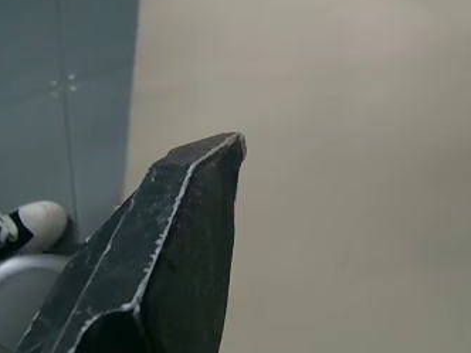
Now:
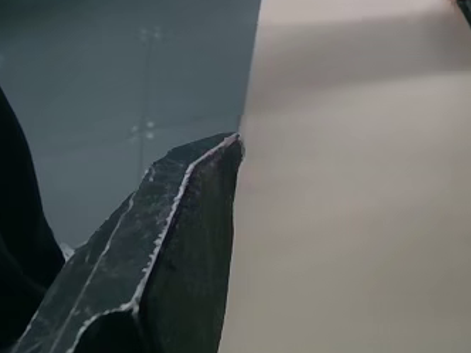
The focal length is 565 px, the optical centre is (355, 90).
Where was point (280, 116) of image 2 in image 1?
[178, 24]
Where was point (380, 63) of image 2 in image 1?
out of view
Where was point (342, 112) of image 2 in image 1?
[244, 11]
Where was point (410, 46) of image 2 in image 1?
out of view
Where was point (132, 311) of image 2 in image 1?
on the gripper
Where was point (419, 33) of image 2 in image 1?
out of view
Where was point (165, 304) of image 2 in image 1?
on the gripper
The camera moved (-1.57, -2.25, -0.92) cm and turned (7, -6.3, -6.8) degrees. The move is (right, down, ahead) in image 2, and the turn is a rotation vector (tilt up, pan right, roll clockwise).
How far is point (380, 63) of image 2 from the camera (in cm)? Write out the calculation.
Same point in image 1: out of view, so can't triangulate
Depth ≈ 35.7 cm
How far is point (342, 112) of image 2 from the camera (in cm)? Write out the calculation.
Same point in image 1: (244, 11)
Lens distortion: small
With the camera's turn undone = (244, 11) rotated by (-7, 6.3, 6.8) degrees = (314, 72)
Disparity in y = 72 - 112 = -40 px
Pixels from centre = 72 - 90 = -18 px
Depth = (focal length * move down - pixels from centre * move ahead) / disparity = (565 * (-2.25) - (-18) * (-0.92)) / (-40) = (-1271.25 - 16.56) / (-40) = -1287.81 / (-40) = 32.2 cm
